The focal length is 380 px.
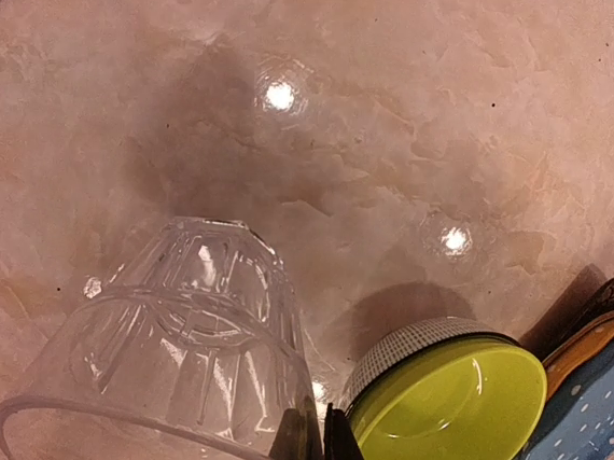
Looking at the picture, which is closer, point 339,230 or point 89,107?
point 89,107

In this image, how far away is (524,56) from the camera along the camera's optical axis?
176mm

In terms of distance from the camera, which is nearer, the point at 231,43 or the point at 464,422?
the point at 231,43

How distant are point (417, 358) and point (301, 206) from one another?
9.0 centimetres

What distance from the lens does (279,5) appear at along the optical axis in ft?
0.50

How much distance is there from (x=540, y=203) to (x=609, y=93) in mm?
99

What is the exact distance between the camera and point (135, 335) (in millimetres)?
192

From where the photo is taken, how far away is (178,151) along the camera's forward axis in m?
0.17

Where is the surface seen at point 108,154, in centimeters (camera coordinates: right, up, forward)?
(-9.5, 3.6, 16.3)

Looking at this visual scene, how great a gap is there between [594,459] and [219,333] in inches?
14.78

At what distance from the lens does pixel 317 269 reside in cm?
19.9

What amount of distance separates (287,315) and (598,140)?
0.770ft

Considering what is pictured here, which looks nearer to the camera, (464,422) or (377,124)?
(377,124)

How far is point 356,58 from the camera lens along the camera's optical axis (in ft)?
0.55

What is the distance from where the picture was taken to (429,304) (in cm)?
21.8

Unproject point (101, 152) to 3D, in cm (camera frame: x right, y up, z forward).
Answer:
(-9.8, 3.7, 16.2)

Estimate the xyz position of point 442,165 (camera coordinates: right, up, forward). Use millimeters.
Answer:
(71, 34, 190)

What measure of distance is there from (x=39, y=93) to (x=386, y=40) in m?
0.17

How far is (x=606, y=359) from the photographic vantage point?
7.19 inches

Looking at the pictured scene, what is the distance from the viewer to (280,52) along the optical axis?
16.1cm

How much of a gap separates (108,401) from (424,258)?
0.677 feet
